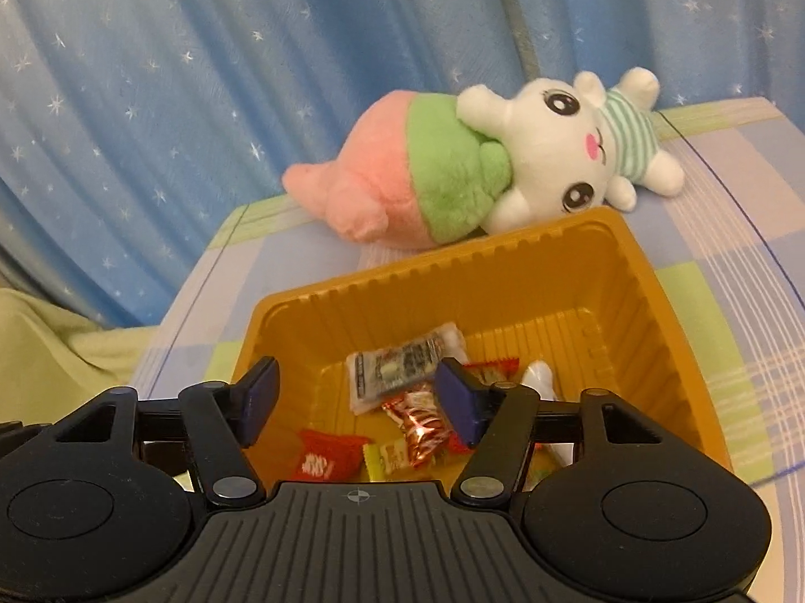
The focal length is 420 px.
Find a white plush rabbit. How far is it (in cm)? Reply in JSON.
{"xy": [573, 145], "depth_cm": 27.8}
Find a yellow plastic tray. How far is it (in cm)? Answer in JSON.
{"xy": [658, 326], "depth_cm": 17.1}
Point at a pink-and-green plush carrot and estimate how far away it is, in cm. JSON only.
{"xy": [404, 173], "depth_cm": 31.0}
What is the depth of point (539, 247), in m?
0.255
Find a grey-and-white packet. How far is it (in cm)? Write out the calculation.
Location: (398, 365)
Endpoints: (349, 386), (465, 349)
Size in the image = √((465 − 349)² + (386 − 349)²) = 122 px
True size ≈ 8.4 cm
Distance = focal length × true size ÷ size in the image = 420 × 8.4 ÷ 122 = 28.9 cm
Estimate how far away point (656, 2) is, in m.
0.337
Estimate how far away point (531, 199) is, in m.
0.310
